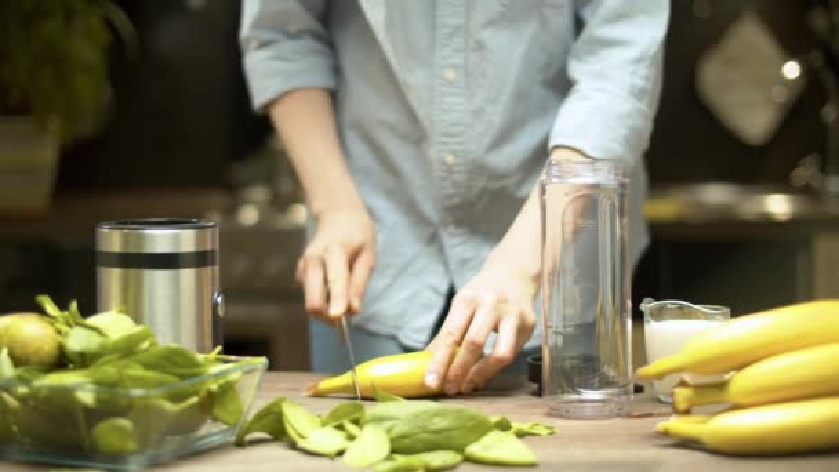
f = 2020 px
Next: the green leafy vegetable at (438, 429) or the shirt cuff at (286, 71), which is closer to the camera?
the green leafy vegetable

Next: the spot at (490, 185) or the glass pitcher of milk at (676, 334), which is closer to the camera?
the glass pitcher of milk at (676, 334)

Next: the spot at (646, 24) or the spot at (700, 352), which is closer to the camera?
the spot at (700, 352)

